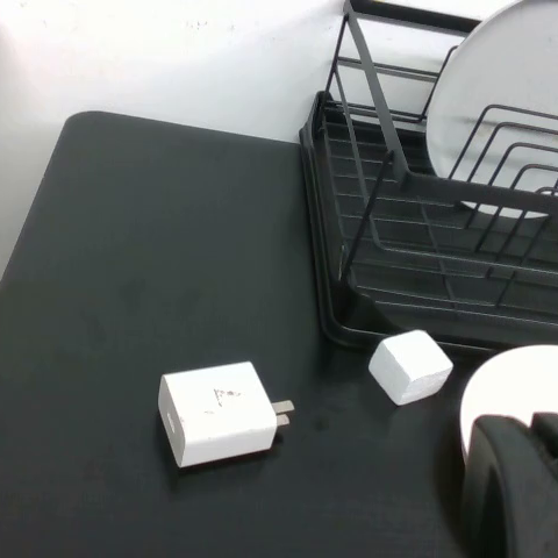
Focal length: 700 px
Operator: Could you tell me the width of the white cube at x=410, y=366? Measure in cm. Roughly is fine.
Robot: Looks like 4 cm.
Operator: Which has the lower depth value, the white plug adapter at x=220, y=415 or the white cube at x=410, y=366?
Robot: That would be the white plug adapter.
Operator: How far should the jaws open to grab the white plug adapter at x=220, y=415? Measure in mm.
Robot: Around 59 mm across.
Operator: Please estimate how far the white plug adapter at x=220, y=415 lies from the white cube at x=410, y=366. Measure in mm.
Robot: Best guess: 129 mm.
